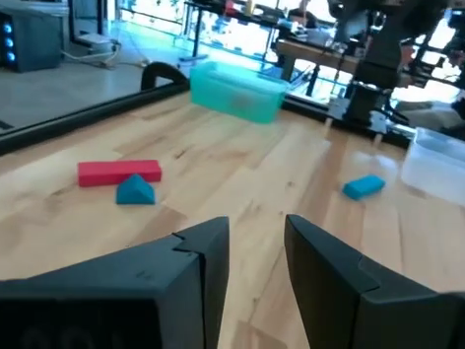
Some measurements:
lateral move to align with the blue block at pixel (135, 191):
left by 4.2 inches
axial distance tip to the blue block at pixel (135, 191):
8.4 inches
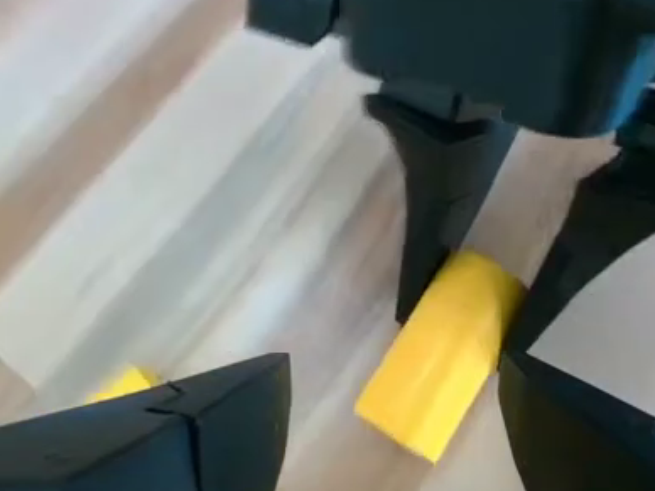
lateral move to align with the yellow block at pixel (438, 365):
right by 0.7 inches
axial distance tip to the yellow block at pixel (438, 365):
2.0 inches
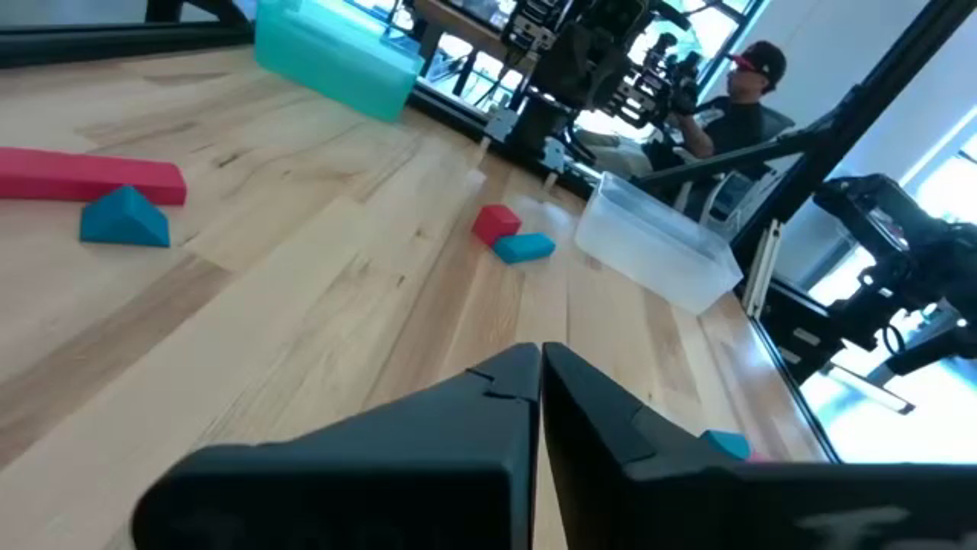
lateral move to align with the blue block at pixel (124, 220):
left by 8.3 inches
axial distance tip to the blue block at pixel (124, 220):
6.4 inches
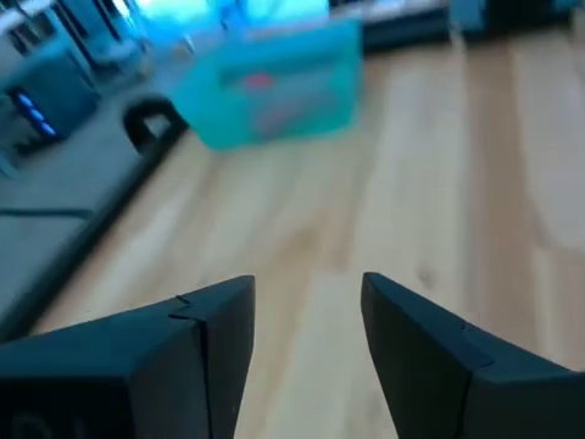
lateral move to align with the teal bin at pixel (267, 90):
left by 0.5 inches
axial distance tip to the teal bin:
12.1 inches
